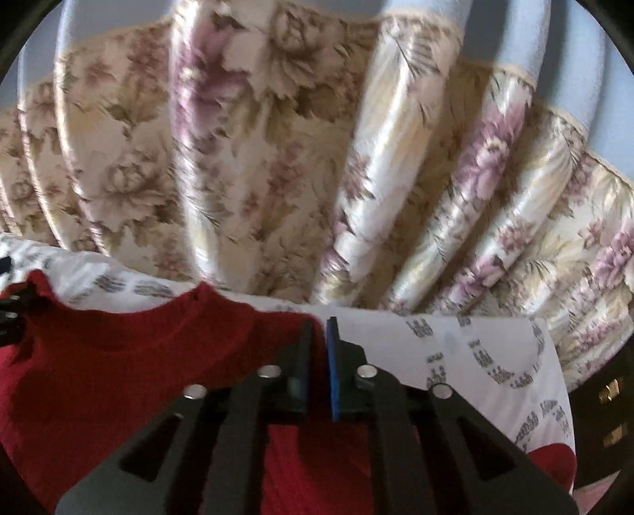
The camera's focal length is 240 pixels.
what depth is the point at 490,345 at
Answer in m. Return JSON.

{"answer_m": 0.197}

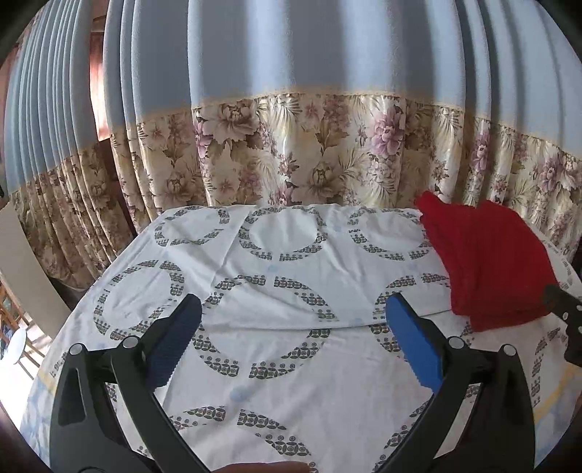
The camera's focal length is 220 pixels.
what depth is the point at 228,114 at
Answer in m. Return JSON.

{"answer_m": 0.546}

